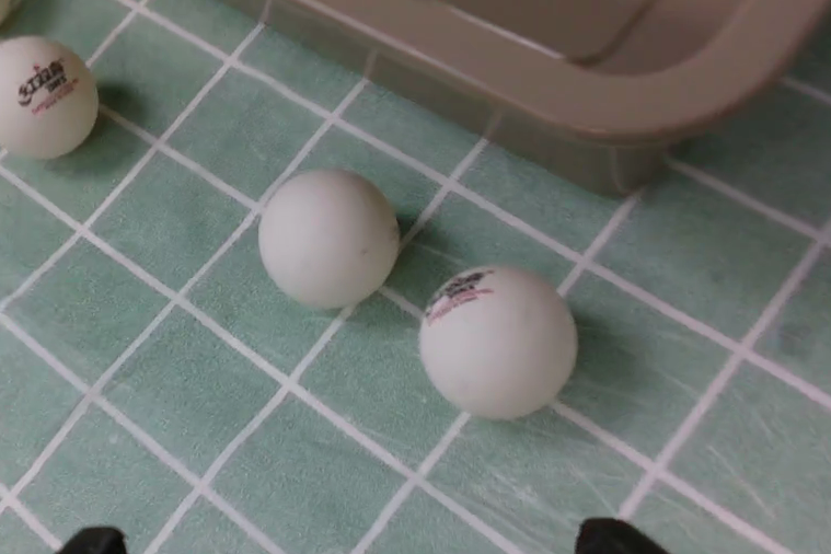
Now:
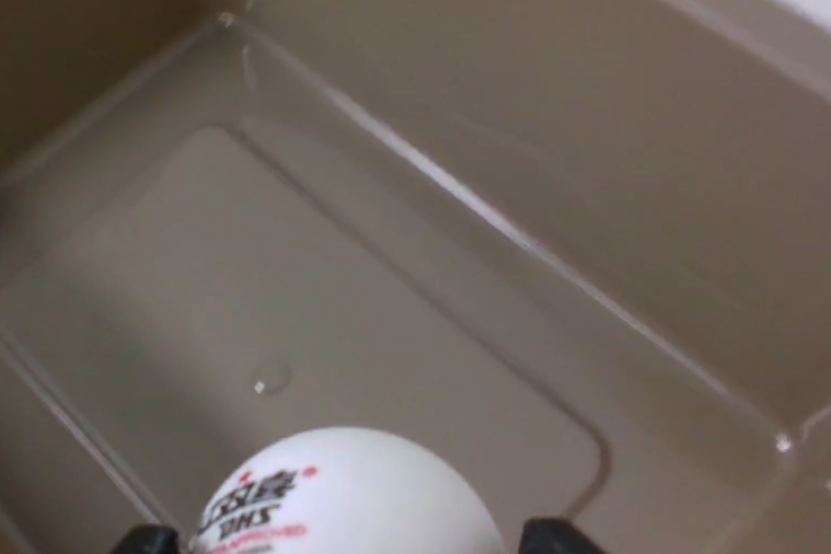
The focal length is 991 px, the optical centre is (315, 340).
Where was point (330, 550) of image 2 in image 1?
moved
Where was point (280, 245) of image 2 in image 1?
out of view
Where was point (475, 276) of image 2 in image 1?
out of view
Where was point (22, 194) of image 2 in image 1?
out of view
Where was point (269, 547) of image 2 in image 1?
moved
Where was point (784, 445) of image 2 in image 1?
out of view
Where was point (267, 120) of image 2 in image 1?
out of view
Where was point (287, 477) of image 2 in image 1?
moved
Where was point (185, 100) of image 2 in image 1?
out of view
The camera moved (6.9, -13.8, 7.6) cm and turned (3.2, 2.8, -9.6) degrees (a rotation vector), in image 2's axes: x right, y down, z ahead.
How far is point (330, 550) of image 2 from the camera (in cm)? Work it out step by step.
In image 1: it moved, so can't triangulate
Depth ~ 10.2 cm
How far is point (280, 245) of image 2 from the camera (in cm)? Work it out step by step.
In image 1: out of view, so can't triangulate
Depth ~ 29.5 cm
